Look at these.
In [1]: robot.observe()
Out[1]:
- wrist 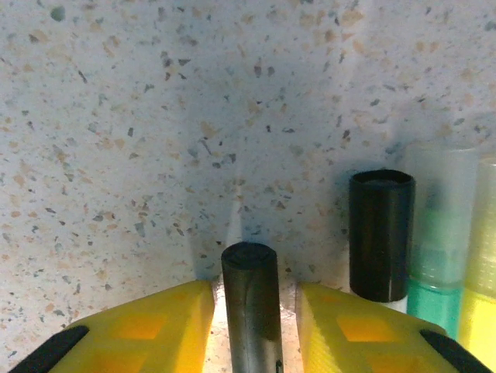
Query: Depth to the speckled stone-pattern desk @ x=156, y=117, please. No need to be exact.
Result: 8 centimeters
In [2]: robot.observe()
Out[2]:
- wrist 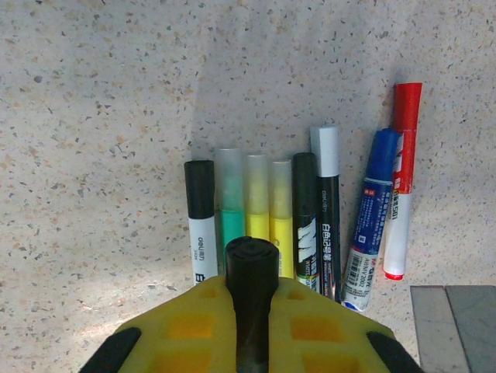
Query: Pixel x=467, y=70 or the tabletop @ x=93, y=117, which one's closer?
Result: The tabletop @ x=93, y=117
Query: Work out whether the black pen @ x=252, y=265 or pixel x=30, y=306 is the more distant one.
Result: Pixel x=30, y=306
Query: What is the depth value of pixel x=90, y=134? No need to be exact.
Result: 15 centimeters
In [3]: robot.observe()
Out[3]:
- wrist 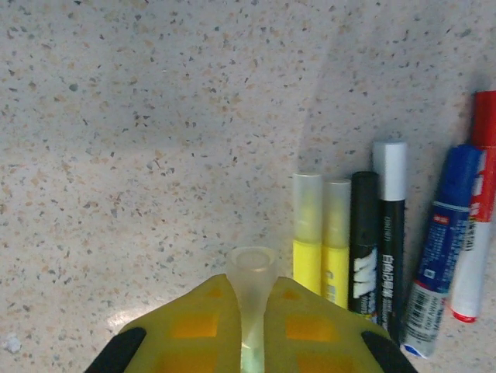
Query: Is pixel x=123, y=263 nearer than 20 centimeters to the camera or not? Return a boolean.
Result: True
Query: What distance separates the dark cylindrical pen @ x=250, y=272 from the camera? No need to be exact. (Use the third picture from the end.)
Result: 8 centimeters
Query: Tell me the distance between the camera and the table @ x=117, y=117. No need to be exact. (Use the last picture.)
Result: 13 centimeters
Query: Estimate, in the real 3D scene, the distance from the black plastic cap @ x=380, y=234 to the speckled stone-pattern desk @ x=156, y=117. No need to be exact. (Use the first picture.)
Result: 6 centimeters
